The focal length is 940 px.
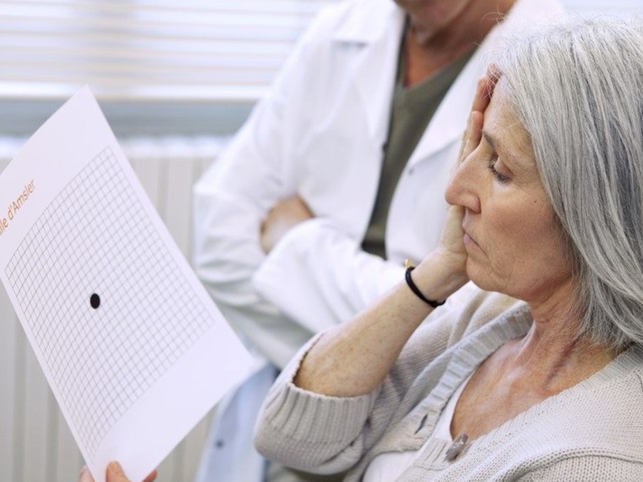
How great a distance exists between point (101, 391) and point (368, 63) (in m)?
0.83

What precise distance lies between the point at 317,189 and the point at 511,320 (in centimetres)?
58

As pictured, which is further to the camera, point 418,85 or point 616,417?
point 418,85

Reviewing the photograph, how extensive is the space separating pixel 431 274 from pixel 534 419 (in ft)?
0.69

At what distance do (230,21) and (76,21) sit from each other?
0.36m

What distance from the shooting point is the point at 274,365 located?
151 cm

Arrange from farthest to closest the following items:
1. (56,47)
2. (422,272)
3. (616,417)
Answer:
(56,47)
(422,272)
(616,417)

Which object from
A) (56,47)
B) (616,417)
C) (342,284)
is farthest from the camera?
(56,47)

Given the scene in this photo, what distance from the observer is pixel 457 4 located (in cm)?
140

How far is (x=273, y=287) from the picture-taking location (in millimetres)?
1393

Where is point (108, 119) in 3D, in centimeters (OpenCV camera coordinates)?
(-54, -31, 237)

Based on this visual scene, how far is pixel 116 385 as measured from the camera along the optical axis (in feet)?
2.99

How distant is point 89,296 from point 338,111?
75 cm

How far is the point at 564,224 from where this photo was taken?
819 millimetres

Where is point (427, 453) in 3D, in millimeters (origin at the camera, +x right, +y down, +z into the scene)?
(111, 222, 977)

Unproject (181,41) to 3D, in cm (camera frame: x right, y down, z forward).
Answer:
(-34, -49, 228)

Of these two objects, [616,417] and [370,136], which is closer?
[616,417]

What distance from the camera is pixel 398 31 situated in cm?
157

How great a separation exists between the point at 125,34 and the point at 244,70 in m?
0.30

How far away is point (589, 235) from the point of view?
806mm

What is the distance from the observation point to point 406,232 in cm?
142

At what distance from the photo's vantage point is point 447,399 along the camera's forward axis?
40.6 inches

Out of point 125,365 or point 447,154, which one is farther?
point 447,154
